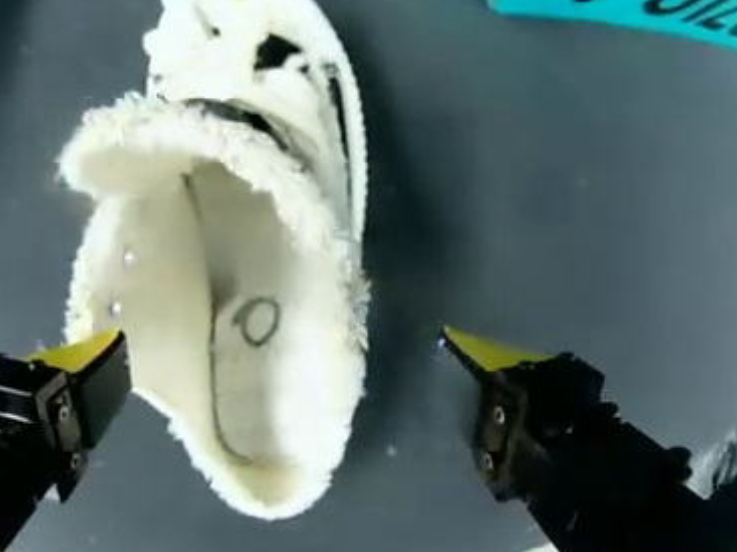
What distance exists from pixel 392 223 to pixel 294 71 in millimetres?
101

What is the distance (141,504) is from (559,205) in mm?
316

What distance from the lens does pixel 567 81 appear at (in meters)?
0.227

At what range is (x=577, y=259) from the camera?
9.48 inches

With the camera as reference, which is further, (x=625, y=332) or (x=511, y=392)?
(x=625, y=332)

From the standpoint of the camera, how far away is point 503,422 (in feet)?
0.283

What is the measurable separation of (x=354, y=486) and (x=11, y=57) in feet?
1.125

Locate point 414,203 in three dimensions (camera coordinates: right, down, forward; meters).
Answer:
(0.024, -0.037, 0.219)

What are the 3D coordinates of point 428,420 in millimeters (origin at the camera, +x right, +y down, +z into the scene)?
(37, 85, 238)

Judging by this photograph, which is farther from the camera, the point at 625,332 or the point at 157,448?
the point at 625,332

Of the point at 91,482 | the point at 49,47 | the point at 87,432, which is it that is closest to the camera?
the point at 87,432

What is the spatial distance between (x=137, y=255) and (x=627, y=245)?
0.911 feet

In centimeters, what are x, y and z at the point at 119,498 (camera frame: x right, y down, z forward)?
(-14.9, 15.7, 21.8)

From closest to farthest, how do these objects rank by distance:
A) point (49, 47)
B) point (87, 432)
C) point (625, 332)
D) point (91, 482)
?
point (87, 432)
point (49, 47)
point (91, 482)
point (625, 332)

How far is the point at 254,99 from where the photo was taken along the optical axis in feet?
0.414

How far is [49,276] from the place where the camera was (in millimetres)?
193

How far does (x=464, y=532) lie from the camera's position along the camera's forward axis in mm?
257

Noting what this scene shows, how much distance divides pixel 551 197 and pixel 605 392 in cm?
14.4

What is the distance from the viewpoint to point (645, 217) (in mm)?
248

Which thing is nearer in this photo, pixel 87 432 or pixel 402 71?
pixel 87 432

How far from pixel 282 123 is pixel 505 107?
0.148m

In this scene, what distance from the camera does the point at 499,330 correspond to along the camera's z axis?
9.34 inches

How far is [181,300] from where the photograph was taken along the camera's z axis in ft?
0.492
